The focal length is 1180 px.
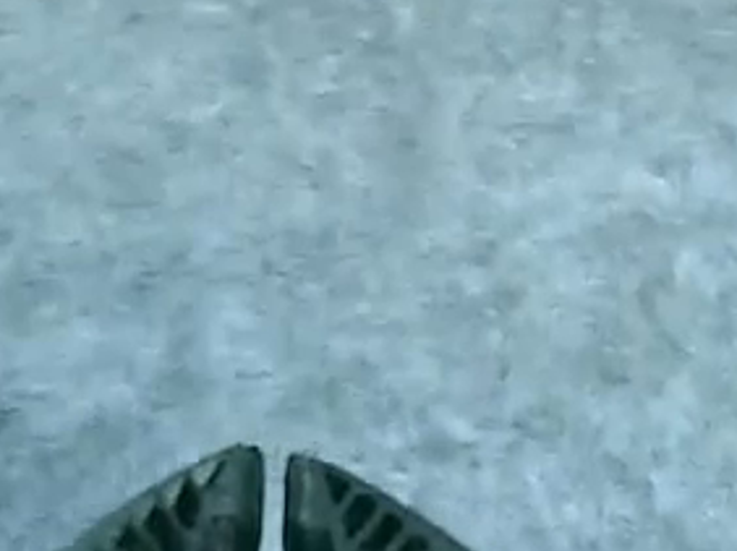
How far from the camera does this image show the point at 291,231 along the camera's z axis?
0.632ft

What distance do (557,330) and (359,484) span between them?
0.080 m

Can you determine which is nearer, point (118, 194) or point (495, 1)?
point (118, 194)

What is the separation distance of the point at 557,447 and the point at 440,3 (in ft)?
0.282

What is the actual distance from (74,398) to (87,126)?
0.049 metres

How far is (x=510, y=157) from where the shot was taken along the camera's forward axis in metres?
0.202

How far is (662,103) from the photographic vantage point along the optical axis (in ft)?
0.688

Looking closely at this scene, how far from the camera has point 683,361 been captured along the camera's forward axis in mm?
188

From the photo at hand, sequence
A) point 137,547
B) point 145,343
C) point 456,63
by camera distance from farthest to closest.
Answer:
point 456,63 > point 145,343 > point 137,547

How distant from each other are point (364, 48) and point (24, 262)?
0.071 metres

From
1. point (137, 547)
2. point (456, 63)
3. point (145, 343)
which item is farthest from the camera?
point (456, 63)

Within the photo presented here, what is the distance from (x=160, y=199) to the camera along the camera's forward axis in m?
0.193

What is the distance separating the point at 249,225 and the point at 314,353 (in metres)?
0.025

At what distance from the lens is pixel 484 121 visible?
205 mm

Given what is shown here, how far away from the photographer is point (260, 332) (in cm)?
18.4

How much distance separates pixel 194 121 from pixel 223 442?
2.28 inches

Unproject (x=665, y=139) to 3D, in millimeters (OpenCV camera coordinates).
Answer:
(52, -24, 206)

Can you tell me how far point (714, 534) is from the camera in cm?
17.5

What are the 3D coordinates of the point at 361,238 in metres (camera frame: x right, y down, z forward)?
(-0.001, -0.006, 0.193)

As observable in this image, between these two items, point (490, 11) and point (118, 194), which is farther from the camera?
point (490, 11)

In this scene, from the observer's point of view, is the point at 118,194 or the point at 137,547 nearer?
the point at 137,547

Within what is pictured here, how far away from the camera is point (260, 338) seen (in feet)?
0.603

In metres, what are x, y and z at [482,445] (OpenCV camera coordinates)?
(0.017, 0.026, 0.179)
